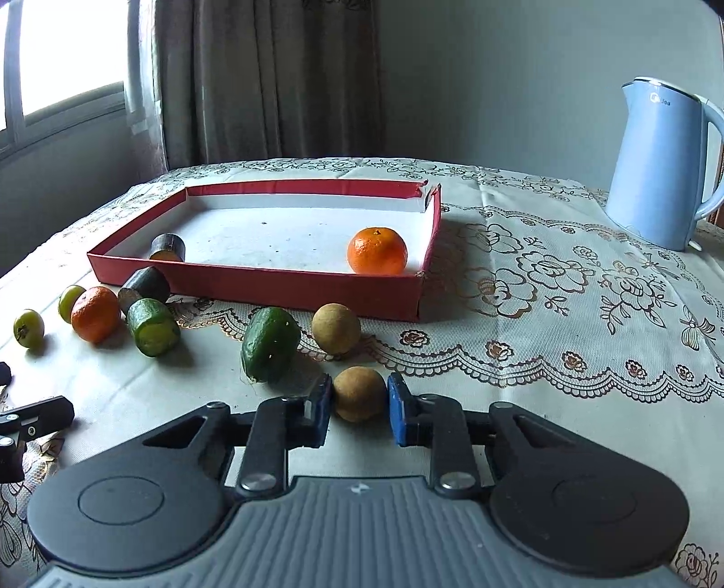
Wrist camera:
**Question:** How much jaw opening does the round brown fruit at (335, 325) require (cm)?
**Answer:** 2.9 centimetres.

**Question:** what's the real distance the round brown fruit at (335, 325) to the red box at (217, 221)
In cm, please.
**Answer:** 26.5 centimetres.

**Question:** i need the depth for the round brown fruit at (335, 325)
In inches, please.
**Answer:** 7.2 inches.

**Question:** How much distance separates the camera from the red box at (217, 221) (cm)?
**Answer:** 37.0 centimetres.

